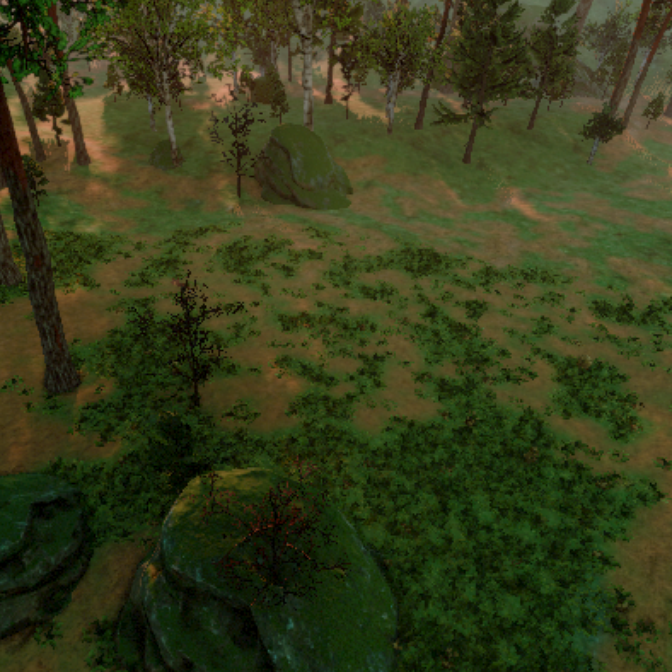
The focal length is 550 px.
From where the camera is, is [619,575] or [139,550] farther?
[619,575]

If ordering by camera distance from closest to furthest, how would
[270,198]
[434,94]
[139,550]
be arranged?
[139,550] → [270,198] → [434,94]

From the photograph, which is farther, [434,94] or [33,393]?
[434,94]

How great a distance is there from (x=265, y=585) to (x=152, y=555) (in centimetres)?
420

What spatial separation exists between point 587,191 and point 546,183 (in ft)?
11.5

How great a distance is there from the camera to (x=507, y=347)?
28754mm

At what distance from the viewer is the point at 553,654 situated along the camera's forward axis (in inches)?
603

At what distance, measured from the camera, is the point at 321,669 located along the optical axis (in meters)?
13.5

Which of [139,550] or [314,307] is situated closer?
[139,550]

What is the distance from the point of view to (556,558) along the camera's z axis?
59.0 ft

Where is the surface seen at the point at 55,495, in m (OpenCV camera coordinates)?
(-9.26, 5.26, 17.06)

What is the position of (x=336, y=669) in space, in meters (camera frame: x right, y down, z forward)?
(0.00, 8.67, 13.59)

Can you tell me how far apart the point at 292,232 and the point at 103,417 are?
20.9m

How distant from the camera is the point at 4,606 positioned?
13952 mm

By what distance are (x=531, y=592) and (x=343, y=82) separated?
67.5m

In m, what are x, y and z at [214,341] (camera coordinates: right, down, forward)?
(-6.04, 0.34, 26.43)

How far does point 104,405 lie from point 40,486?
4.93 metres

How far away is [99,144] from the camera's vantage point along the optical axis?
164ft

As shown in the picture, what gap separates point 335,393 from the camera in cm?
2409

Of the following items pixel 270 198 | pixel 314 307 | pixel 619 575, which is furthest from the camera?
pixel 270 198

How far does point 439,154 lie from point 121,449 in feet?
141

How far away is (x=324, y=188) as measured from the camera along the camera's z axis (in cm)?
4435

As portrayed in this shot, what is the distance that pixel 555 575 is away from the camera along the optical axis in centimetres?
1748
